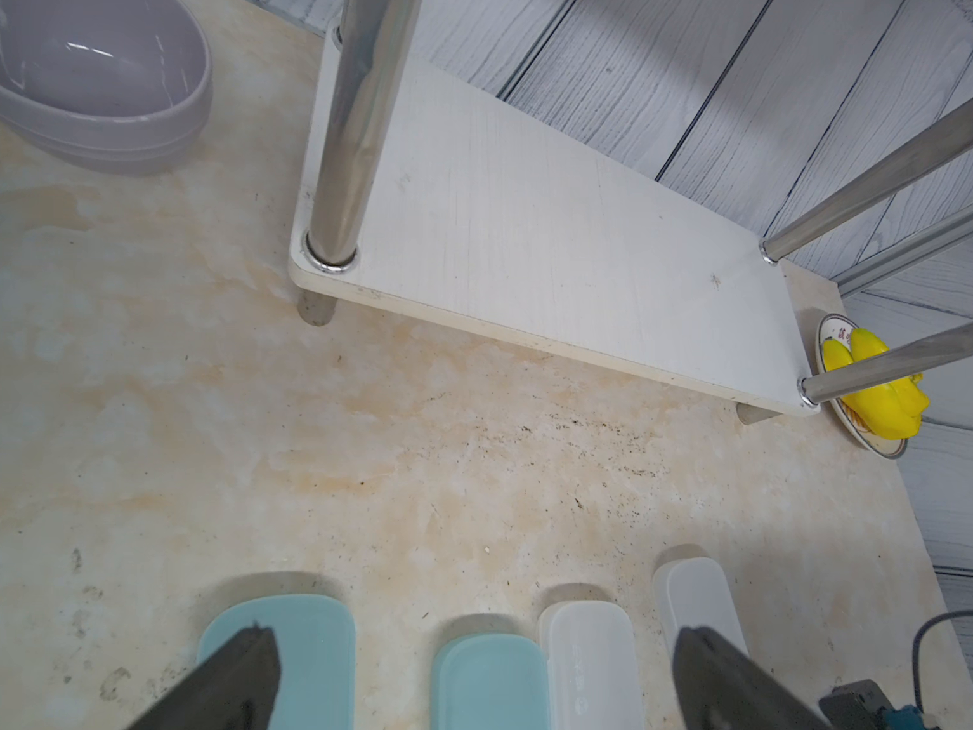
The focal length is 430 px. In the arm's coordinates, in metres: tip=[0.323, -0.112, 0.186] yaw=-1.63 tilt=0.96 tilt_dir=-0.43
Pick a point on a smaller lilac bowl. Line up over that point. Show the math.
Smaller lilac bowl: at (91, 69)
Where the gripper would land: (328, 611)
Offset right in the picture ≈ -0.170 m
Offset up in the picture ≈ 0.272 m
Picture right, in the arm's axes = (cos(yaw), sin(yaw)) = (cos(-1.63), sin(-1.63)) = (-0.059, -0.998)
Picture up, in the arm's axes = (-sin(yaw), cos(yaw)) = (0.998, -0.059)
Move = offset right × picture right + offset up × picture up = -0.170 × (-0.059, -0.998) + 0.272 × (0.998, -0.059) = (0.281, 0.154) m
New position = tip + move = (0.323, -0.112) + (0.281, 0.154) = (0.604, 0.042) m
Length of the move = √(0.281² + 0.154²) = 0.320 m
Lined up before the move (within 0.02 m)? 0.320 ≥ 0.02, so no
